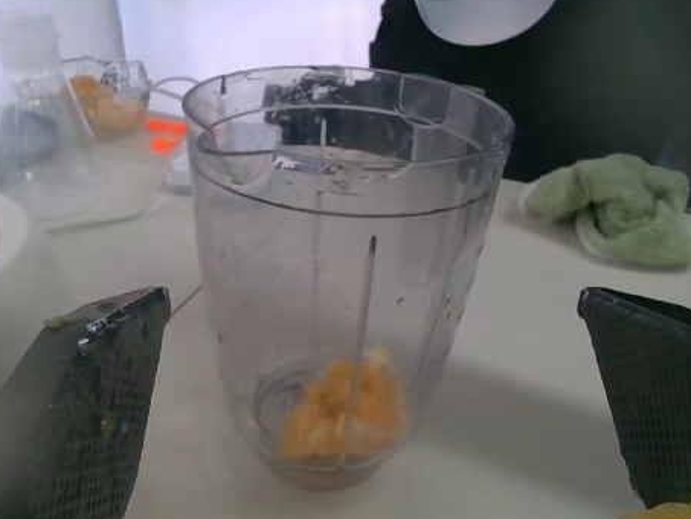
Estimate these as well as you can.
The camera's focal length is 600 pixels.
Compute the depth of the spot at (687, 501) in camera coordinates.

7.4cm.

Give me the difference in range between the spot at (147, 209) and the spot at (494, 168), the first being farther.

31.5cm.

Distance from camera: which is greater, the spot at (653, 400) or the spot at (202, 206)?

The spot at (202, 206).

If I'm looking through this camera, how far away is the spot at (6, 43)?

46.3cm.

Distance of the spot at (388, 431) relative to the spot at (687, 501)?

21.0cm.

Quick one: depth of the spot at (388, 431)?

27.7cm.

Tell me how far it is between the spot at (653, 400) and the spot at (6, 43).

52.7cm.

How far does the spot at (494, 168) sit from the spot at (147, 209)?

39.0cm.

